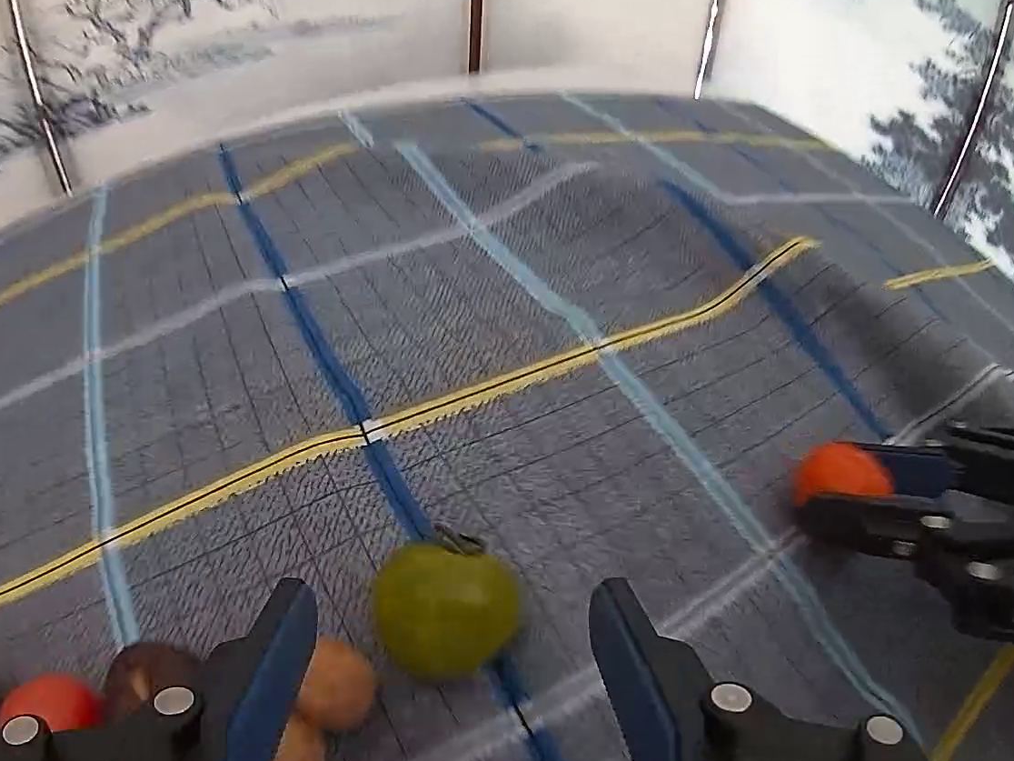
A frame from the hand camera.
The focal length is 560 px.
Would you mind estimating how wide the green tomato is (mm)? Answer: 41
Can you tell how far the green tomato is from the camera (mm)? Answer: 132
